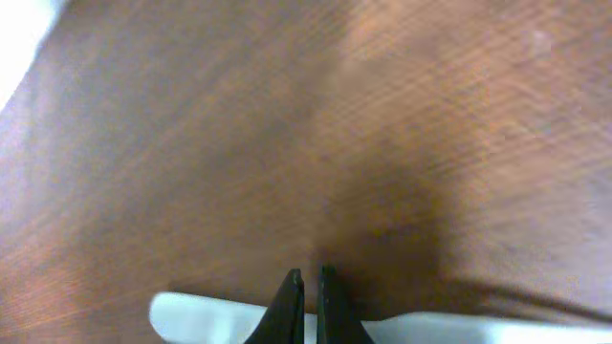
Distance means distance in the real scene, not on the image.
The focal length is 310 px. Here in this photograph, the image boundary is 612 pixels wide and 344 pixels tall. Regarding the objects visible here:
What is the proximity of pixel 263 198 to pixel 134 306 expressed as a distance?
0.108 meters

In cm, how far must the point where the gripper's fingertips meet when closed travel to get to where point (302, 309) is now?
1.8

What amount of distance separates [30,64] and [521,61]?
0.242m

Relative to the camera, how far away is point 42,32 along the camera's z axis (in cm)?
16.8

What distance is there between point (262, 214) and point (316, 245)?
2.3 cm

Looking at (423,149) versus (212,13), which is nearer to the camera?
(423,149)

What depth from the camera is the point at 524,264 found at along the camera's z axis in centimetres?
7.3

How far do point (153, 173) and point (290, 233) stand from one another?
0.073 meters

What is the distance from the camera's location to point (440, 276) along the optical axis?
0.272 ft

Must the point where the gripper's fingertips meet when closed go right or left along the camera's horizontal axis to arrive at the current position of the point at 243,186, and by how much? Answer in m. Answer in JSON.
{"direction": "left", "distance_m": 0.022}

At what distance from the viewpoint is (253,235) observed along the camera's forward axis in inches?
4.46

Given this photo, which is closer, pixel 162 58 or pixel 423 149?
pixel 423 149

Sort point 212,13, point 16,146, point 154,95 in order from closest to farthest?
point 212,13 → point 154,95 → point 16,146

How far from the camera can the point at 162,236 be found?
140 mm

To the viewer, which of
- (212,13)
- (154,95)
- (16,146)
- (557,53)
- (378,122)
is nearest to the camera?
(557,53)

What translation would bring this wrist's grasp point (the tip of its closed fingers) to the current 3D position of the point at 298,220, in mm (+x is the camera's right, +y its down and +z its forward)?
(-1, -19, 8)

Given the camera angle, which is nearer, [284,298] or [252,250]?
[284,298]

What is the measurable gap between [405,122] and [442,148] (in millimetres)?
11

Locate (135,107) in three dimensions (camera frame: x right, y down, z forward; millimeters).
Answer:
(-75, -28, 138)

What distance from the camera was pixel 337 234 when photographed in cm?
9.7

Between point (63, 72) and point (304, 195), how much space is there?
0.513ft

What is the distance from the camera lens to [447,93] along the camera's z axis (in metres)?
0.077

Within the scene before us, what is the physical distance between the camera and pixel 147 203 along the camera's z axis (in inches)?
5.59

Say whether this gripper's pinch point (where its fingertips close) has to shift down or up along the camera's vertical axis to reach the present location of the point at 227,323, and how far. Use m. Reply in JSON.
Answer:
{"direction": "down", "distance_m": 0.026}

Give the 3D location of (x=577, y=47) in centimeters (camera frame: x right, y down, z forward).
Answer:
(5.7, -2.6, 6.4)

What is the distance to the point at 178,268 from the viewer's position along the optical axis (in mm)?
137

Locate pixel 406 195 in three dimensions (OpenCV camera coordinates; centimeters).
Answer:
(2.8, 0.7, 8.5)
